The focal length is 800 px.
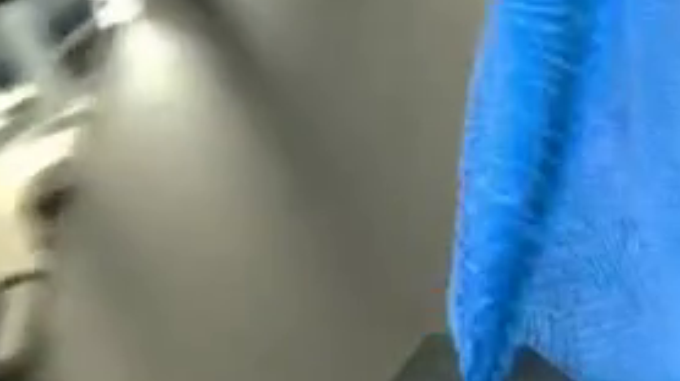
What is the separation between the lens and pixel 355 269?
331 millimetres

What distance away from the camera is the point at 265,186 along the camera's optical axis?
389mm

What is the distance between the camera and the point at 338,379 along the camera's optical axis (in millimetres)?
300

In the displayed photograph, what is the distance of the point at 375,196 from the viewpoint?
352 mm

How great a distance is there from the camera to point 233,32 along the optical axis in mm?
493

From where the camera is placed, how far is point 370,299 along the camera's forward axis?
0.32 metres

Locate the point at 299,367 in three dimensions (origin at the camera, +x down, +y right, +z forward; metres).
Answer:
(0.070, -0.015, 0.312)

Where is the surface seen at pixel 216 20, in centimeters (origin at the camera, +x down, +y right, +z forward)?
(-10.6, -7.7, 51.1)

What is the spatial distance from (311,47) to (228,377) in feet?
0.66

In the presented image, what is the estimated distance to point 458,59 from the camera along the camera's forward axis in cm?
38.6

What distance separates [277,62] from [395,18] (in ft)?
0.23

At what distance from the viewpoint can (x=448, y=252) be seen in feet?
1.03

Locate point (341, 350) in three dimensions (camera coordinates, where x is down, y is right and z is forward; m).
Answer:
(0.063, 0.001, 0.308)

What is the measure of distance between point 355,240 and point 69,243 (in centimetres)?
17.5

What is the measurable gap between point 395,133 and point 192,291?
0.390ft

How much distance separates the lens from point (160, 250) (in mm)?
393
